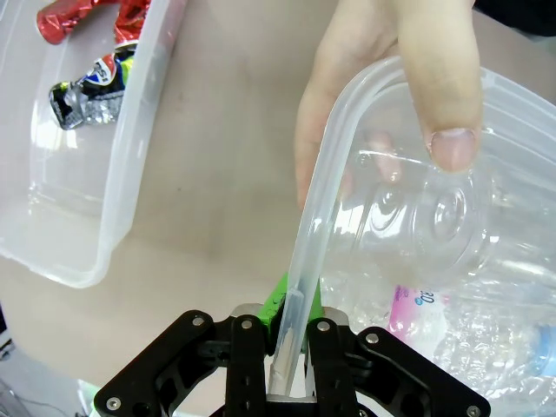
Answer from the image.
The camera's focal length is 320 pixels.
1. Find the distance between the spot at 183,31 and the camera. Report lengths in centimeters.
Roughly 27.1 cm.
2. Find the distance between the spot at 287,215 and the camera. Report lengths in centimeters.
Roughly 32.0 cm.
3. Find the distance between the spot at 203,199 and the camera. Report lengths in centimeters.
Roughly 30.9 cm.
